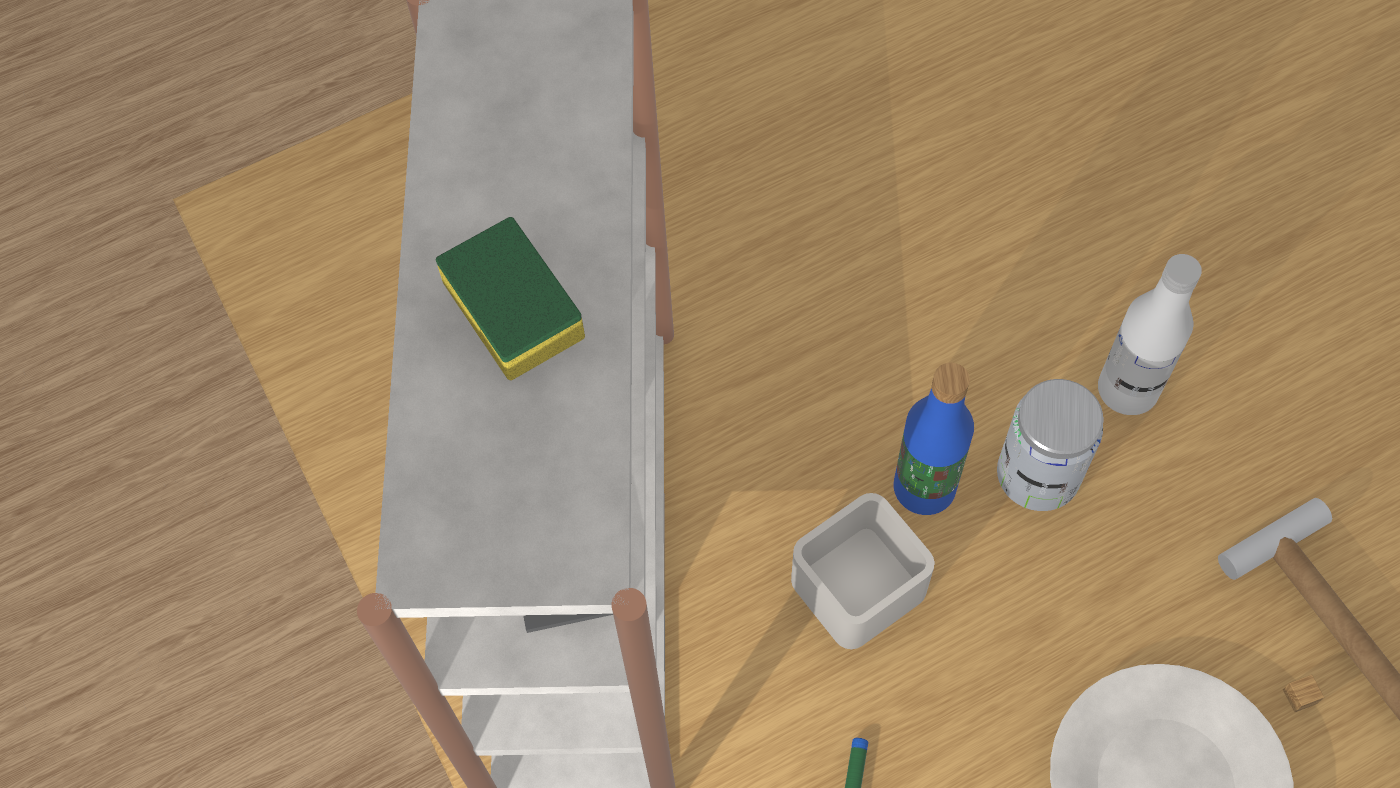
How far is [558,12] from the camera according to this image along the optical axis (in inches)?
47.76

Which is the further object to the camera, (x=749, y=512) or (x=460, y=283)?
(x=749, y=512)

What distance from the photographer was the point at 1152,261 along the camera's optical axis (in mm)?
1725

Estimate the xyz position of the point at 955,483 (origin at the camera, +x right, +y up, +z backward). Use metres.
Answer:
(0.235, -0.082, -1.564)

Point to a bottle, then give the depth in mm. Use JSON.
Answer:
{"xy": [1150, 340], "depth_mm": 1523}

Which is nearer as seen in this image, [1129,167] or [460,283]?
[460,283]

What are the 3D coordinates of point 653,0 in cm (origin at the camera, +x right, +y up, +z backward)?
(-5.1, 43.5, -188.4)

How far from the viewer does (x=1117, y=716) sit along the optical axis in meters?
1.515

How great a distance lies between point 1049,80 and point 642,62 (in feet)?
2.262

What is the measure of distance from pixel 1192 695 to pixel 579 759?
54.7 centimetres

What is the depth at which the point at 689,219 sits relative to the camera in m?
1.759

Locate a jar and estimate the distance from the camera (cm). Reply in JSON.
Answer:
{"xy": [1050, 444], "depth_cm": 149.4}

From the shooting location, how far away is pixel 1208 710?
1512mm

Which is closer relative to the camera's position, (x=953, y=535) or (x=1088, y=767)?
(x=1088, y=767)

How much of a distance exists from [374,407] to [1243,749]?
2.856 ft

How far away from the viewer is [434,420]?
1075 millimetres

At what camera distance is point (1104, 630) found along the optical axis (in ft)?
5.112

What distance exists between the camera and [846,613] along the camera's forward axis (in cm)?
149.4

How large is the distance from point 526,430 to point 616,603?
129mm
